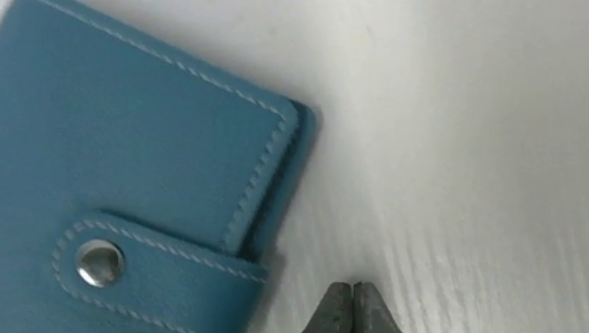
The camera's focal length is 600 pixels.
the depth at the surface at (270, 120) (cm)? No need to be exact. Just the number.
14
Find the depth of the surface at (58, 41). Answer in cm. No need to be exact. Just the number.
14
Where along the depth axis is the surface at (267, 161), counting from the camera (cm)? No need to be exact. Just the number.
14
Now determine: the surface at (209, 28) or the surface at (11, 237), which is farther from the camera?
surface at (209, 28)
Along the viewing direction, how far away is the surface at (295, 80) (cm)? No need to be exact. Just the number.
16
How far off is the surface at (252, 204) from whoever took this picture (cm)? No need to be exact. Just the number.
14
